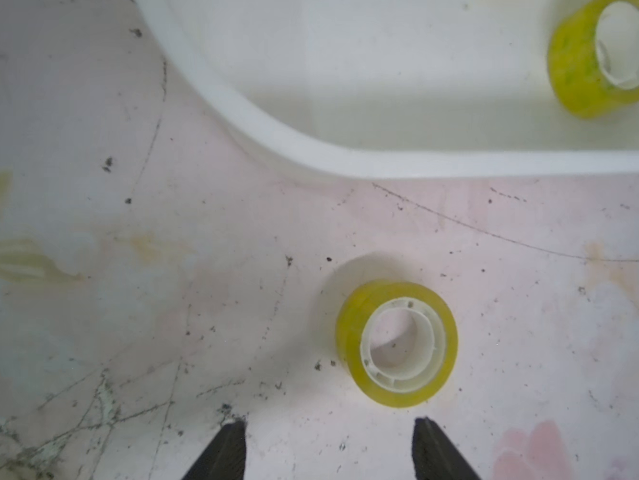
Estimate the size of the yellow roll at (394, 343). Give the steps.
True size ≈ 4.8 cm
Endpoints: (336, 338), (456, 350)
Apparent size = sqrt((456 - 336)^2 + (350 - 338)^2) = 121 px
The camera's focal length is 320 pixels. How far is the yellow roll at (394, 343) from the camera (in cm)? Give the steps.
Depth = focal length * true size / apparent size = 320 * 4.8 / 121 = 12.7 cm
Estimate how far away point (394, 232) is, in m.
0.141
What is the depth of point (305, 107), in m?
0.130
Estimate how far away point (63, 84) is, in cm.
11.2
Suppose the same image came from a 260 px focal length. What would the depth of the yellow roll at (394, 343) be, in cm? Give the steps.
Depth = focal length * true size / apparent size = 260 * 4.8 / 121 = 10.3 cm
